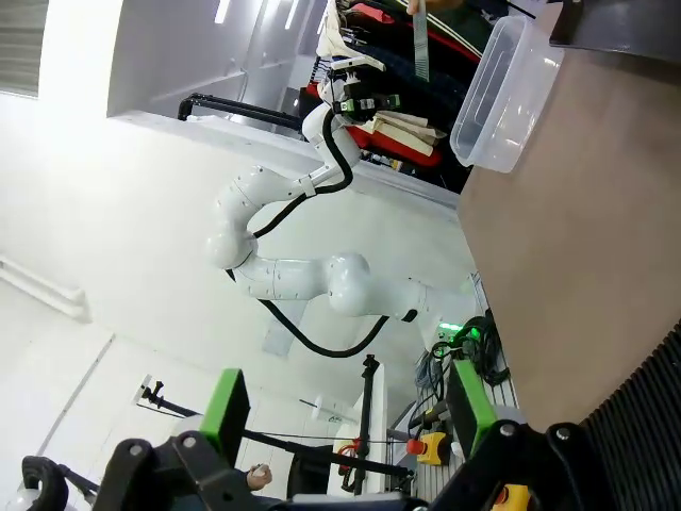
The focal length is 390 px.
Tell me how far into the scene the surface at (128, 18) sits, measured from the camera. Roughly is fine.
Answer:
Around 1.58 meters
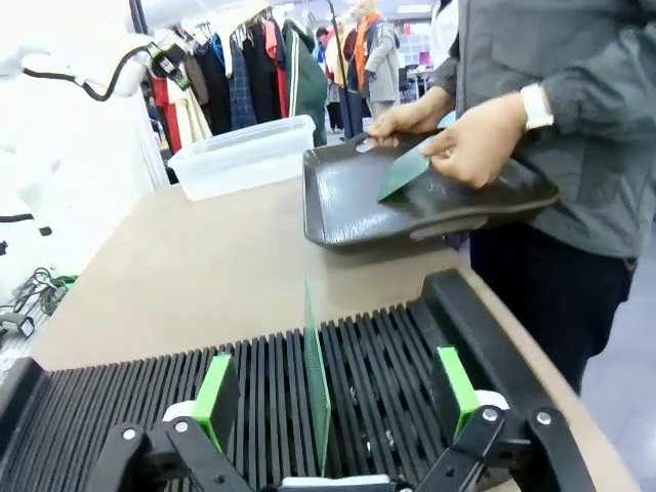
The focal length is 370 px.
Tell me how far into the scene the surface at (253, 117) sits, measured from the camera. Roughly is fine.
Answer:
Around 1.80 meters
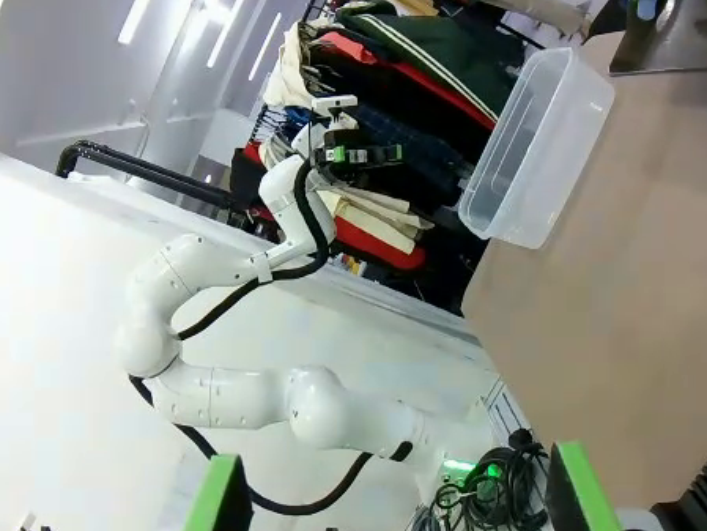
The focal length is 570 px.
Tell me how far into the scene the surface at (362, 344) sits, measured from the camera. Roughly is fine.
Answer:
Around 2.12 meters
